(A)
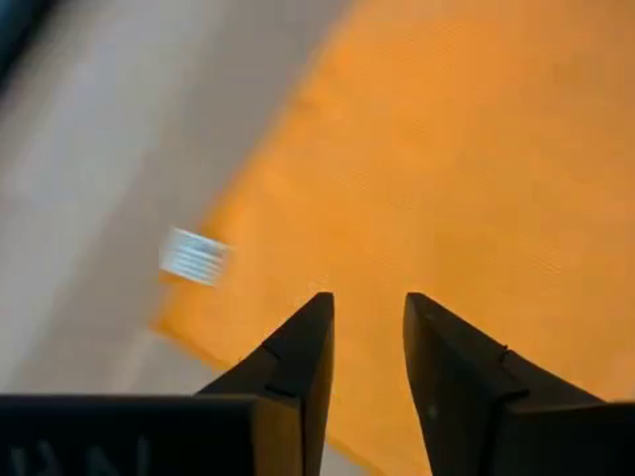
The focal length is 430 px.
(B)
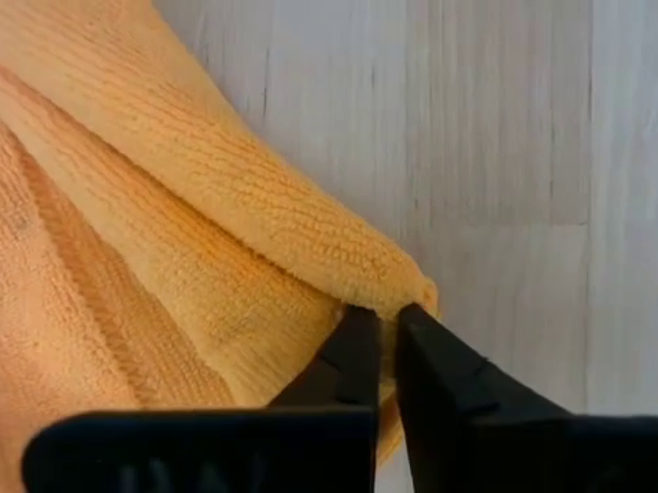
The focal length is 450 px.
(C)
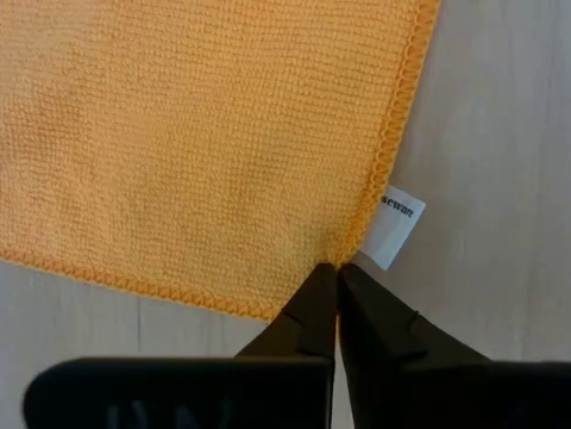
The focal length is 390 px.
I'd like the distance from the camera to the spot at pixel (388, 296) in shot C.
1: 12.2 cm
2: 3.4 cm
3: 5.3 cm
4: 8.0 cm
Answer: 4
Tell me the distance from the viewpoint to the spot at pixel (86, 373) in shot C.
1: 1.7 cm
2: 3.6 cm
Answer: 2
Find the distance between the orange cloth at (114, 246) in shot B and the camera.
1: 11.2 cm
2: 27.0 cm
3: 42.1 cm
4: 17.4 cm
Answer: 1
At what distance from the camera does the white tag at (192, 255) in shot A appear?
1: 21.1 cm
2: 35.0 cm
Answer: 1
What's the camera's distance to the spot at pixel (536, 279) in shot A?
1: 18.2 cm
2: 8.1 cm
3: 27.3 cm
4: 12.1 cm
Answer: 1
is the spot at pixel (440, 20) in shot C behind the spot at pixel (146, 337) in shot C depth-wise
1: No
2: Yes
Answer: 1
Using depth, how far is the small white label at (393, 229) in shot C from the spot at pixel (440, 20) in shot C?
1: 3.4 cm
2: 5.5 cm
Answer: 2
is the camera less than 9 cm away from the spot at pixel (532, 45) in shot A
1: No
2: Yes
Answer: 1
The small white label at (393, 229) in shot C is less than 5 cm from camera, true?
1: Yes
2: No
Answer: 2
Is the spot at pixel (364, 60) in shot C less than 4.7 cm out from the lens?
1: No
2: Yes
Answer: 1
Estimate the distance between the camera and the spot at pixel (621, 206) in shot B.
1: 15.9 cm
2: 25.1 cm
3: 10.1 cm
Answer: 3
